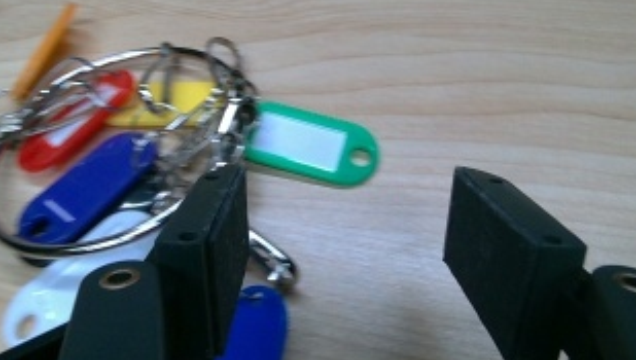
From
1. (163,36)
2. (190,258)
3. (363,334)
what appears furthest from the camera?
(163,36)

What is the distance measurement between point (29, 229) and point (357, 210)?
98mm

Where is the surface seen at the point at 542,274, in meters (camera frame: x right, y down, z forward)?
(0.035, 0.015, 0.069)

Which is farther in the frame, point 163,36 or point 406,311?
point 163,36

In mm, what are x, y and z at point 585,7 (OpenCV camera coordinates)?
(110, -71, 185)

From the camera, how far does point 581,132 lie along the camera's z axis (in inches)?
6.04

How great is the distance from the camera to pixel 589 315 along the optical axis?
6.4cm

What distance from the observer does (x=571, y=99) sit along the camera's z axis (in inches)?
6.32

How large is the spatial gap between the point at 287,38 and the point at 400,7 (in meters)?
0.050

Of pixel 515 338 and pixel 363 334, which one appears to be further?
pixel 363 334

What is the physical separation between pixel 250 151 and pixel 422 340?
7.7cm

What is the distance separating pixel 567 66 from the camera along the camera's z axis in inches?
6.63

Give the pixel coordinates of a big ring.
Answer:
(62, 175)

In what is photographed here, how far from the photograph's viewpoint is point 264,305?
0.112 m

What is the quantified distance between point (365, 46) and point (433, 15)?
1.32 inches

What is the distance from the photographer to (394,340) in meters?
0.120

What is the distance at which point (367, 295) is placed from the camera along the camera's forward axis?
0.126m

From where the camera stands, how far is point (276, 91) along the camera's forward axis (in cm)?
16.4
